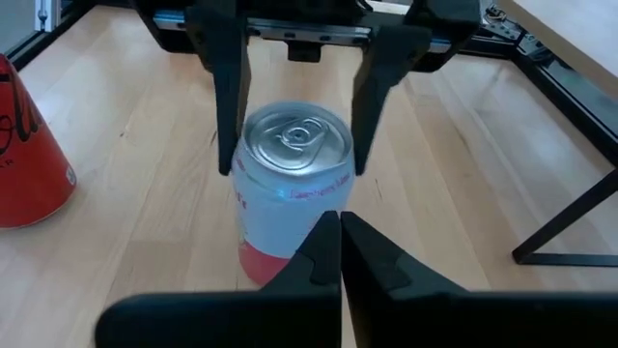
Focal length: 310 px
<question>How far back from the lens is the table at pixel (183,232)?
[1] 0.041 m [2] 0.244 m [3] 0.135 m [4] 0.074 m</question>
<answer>[2]</answer>
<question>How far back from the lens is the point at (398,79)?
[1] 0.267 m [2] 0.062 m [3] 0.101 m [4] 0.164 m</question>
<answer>[4]</answer>
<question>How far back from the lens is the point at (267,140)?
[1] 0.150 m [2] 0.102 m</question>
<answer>[1]</answer>
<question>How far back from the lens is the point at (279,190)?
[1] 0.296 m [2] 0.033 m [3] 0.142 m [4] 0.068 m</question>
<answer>[3]</answer>
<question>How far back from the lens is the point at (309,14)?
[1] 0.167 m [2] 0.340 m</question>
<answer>[1]</answer>
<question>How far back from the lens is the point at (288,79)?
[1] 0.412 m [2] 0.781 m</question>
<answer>[1]</answer>
